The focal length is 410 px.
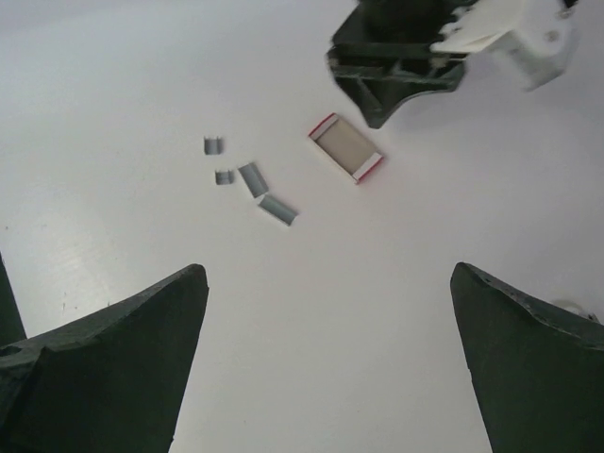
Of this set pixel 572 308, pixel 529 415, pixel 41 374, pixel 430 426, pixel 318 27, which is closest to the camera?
pixel 41 374

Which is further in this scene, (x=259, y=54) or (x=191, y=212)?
(x=259, y=54)

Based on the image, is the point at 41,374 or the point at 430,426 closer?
the point at 41,374

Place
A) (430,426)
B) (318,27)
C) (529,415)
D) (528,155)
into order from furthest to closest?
(318,27), (528,155), (430,426), (529,415)

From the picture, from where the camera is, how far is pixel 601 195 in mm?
396

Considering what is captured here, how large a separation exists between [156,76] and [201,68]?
0.150 ft

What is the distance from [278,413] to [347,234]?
0.168 m

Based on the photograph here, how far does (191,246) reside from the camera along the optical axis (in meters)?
0.379

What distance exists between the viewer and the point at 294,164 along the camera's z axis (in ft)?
1.308

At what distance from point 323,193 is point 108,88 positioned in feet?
0.786

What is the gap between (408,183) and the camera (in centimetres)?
39.5

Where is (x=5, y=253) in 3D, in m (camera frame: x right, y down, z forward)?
(-0.260, 0.024, 0.375)

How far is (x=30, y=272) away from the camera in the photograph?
0.372m

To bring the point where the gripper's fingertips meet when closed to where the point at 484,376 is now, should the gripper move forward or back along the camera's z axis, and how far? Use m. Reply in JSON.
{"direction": "back", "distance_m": 0.035}

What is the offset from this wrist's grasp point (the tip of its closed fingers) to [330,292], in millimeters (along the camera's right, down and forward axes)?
(17, 43, 220)

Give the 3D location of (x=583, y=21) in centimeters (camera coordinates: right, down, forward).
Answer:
(33.2, -24.2, 44.9)

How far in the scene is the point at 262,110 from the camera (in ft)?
1.353

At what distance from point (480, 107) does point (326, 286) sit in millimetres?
252

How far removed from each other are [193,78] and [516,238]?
0.362 m

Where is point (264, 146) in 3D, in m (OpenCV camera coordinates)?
(-0.036, -0.078, 0.403)

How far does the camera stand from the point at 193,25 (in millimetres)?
437

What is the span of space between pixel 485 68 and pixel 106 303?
44.8cm

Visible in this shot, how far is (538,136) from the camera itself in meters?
0.411

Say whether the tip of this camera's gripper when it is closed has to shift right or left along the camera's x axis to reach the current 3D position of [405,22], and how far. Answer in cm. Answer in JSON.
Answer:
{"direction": "right", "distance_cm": 5.6}

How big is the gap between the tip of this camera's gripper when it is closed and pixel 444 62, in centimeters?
18.0

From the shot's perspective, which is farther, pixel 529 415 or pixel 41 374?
pixel 529 415

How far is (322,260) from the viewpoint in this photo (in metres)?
0.376
